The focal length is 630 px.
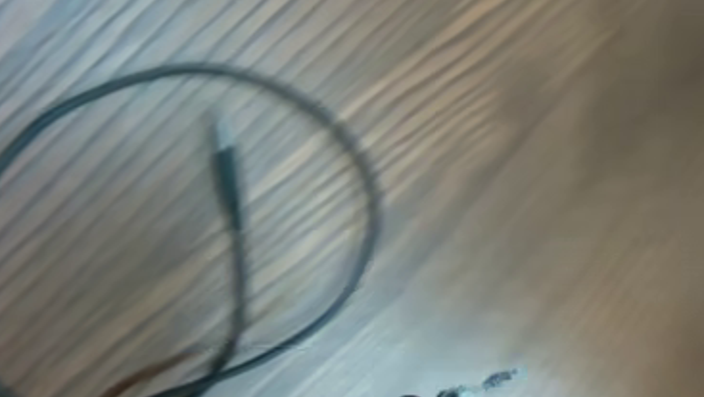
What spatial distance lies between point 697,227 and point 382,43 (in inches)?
9.56

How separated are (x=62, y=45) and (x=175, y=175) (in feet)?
0.223

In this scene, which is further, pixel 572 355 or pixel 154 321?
pixel 572 355

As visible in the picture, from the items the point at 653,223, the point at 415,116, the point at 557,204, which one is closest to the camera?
the point at 415,116

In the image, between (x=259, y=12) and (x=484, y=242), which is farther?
(x=484, y=242)

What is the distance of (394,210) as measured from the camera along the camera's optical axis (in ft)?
1.050

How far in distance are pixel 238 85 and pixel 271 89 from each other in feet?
0.048

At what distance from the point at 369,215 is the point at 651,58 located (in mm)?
206

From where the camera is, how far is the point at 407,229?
0.323m

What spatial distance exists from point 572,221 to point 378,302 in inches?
4.98

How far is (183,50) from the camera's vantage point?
286mm

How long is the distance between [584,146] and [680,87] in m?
0.085

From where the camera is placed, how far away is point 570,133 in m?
0.350

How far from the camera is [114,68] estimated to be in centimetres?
27.9

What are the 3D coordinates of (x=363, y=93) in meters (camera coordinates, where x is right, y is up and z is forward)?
(0.007, 0.052, 0.312)

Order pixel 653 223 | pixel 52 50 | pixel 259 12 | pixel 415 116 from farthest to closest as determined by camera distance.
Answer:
pixel 653 223, pixel 415 116, pixel 259 12, pixel 52 50

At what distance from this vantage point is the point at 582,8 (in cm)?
34.7

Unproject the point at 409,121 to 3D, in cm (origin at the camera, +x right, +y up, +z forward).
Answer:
(3.0, 3.9, 32.0)

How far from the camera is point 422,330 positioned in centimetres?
32.9

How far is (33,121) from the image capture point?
0.891 feet

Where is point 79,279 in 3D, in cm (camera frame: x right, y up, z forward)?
(-11.3, -3.4, 27.9)

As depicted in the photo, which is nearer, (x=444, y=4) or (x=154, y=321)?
(x=154, y=321)

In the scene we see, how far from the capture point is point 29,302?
0.274 m
